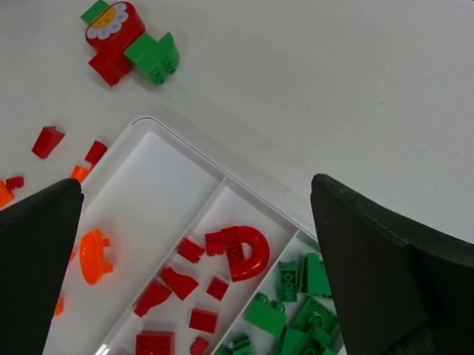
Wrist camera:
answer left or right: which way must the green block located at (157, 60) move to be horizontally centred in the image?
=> right
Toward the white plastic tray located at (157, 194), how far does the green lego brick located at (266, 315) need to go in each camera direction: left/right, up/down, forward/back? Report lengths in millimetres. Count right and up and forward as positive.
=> (-100, +91, +71)
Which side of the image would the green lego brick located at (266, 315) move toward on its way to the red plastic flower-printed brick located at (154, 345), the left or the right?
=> left
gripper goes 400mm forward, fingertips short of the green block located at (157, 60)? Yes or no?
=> no
